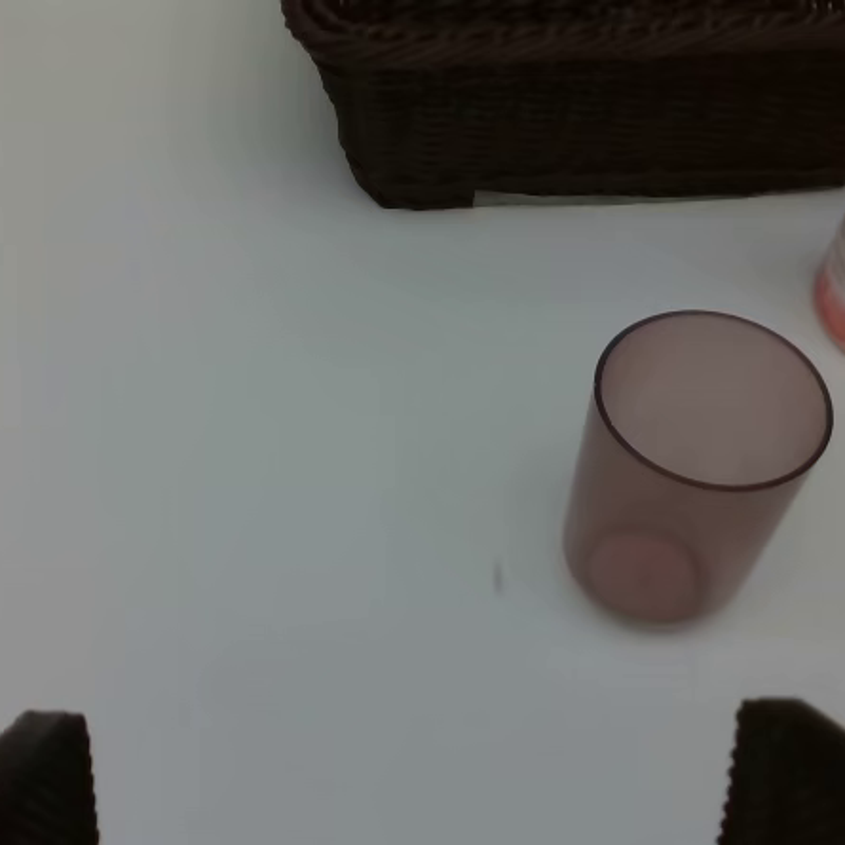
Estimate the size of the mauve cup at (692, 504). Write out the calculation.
Physical size ≈ 10.3 cm
Opposite edges: (668, 622), (731, 317)
Apparent size = √((731 − 668)² + (622 − 317)²) = 311 px
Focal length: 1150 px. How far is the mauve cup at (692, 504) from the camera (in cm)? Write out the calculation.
Distance from the camera = focal length × physical size / apparent size = 1150 × 10.3 / 311 = 38.1 cm
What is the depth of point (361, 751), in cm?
37.7
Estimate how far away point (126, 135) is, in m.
0.556
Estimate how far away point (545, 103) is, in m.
0.475
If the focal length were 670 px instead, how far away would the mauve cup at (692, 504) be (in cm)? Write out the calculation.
Distance from the camera = focal length × physical size / apparent size = 670 × 10.3 / 311 = 22.2 cm
